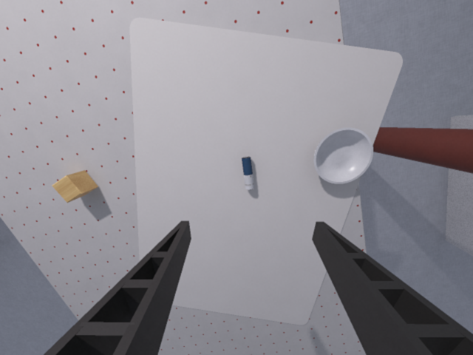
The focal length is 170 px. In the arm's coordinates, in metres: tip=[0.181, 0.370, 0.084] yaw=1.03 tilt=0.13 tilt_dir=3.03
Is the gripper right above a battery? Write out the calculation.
Battery: at (247, 172)
Going straight down, the gripper lands at: (248, 168)
Offset right in the image ≈ -0.001 m
Offset up in the image ≈ -0.006 m
Image right, in the arm's axes = (cos(yaw), sin(yaw)) = (cos(1.03), sin(1.03)) = (0.515, 0.857)
Image up, in the arm's axes = (-sin(yaw), cos(yaw)) = (-0.857, 0.515)
Move = offset right × image right + offset up × image up = -0.001 × (0.515, 0.857) + (-0.006) × (-0.857, 0.515) = (0.005, -0.004) m
New position = tip + move = (0.181, 0.370) + (0.005, -0.004) = (0.186, 0.366) m
Length of the move = √(0.005² + (-0.004)²) = 0.006 m
Lined up (within 0.02 m)? 0.006 < 0.02, so yes
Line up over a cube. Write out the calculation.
Cube: at (75, 186)
Going straight down, the gripper lands at: (248, 168)
Offset right in the image ≈ -0.266 m
Offset up in the image ≈ -0.027 m
Image right, in the arm's axes = (cos(yaw), sin(yaw)) = (cos(1.03), sin(1.03)) = (0.515, 0.857)
Image up, in the arm's axes = (-sin(yaw), cos(yaw)) = (-0.857, 0.515)
Move = offset right × image right + offset up × image up = -0.266 × (0.515, 0.857) + (-0.027) × (-0.857, 0.515) = (-0.114, -0.242) m
New position = tip + move = (0.181, 0.370) + (-0.114, -0.242) = (0.067, 0.128) m
Length of the move = √((-0.114)² + (-0.242)²) = 0.268 m
Lined up already (within 0.02 m)? 0.268 ≥ 0.02, so no
